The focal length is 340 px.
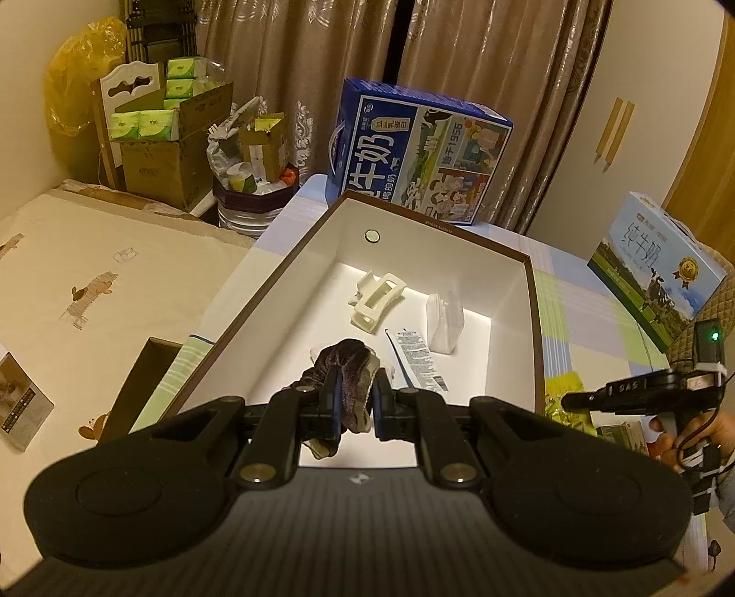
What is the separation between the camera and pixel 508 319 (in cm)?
38.8

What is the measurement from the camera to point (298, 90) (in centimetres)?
139.2

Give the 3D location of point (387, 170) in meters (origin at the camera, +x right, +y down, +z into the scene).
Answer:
(0.043, -0.189, 0.516)

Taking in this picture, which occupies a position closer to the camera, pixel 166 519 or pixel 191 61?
pixel 166 519

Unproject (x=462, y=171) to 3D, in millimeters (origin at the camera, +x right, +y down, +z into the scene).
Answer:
(177, -206, 547)

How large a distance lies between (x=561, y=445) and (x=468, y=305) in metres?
0.415

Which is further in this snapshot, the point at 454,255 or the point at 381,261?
the point at 381,261

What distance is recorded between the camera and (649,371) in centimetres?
44.0

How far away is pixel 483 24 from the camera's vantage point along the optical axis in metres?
0.991

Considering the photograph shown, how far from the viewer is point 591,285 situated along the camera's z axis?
593 millimetres

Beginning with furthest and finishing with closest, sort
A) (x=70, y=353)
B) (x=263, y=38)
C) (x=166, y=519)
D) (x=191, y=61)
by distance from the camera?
(x=263, y=38), (x=191, y=61), (x=70, y=353), (x=166, y=519)

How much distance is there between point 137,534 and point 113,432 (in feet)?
1.647

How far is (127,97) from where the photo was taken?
2.994 ft

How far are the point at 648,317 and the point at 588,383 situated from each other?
284 millimetres

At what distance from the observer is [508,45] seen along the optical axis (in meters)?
1.042

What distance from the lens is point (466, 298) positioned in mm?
455

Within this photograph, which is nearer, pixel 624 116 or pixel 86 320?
pixel 86 320

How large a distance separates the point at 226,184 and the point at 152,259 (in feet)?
1.166

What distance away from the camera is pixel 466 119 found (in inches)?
18.68

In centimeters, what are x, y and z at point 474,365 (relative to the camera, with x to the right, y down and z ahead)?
(14.0, 9.2, 39.8)

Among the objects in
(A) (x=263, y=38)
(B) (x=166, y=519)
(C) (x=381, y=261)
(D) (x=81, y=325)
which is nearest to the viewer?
(B) (x=166, y=519)

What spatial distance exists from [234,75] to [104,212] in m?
0.948

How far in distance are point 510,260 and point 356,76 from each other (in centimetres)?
125.3
